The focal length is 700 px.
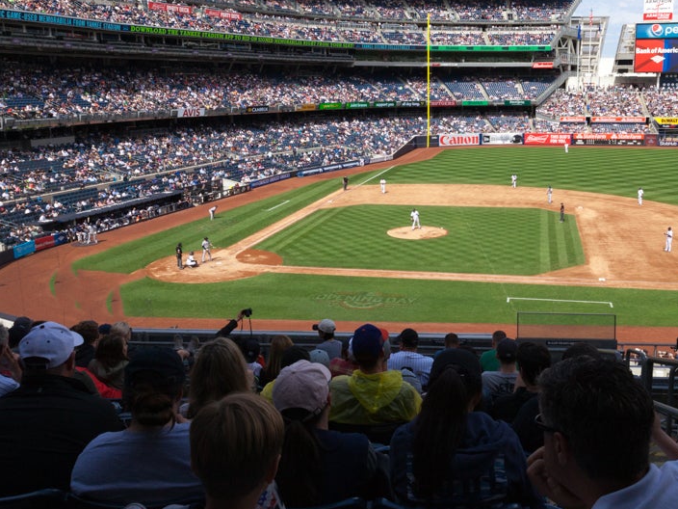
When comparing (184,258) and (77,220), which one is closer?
(184,258)

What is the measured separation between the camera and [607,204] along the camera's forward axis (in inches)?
1528

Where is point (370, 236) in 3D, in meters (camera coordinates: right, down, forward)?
(1.57, -0.85, 33.36)

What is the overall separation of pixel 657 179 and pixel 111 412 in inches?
1883

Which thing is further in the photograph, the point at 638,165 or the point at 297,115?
the point at 297,115

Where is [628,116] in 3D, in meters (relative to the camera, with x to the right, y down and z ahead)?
(32.43, -15.47, 75.04)

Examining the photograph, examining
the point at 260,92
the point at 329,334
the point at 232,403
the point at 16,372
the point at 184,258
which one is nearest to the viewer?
the point at 232,403

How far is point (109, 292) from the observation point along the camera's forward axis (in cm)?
2694

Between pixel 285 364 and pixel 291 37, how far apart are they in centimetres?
6594

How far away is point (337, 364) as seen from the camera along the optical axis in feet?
24.5

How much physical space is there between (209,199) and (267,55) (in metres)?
28.0

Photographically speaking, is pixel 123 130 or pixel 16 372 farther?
pixel 123 130

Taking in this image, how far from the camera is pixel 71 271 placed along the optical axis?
30049 mm

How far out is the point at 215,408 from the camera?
288cm

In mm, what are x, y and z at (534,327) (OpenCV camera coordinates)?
(4496, 1672, 15741)

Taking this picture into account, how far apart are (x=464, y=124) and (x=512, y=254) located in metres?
50.6

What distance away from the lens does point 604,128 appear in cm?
7474

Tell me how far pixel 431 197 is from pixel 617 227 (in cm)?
1287

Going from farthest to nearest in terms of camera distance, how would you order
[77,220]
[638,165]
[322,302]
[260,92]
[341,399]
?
1. [260,92]
2. [638,165]
3. [77,220]
4. [322,302]
5. [341,399]

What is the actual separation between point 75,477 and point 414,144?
69.0 metres

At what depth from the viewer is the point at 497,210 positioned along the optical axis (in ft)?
126

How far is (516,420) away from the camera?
17.1 ft

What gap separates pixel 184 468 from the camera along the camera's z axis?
4.00m
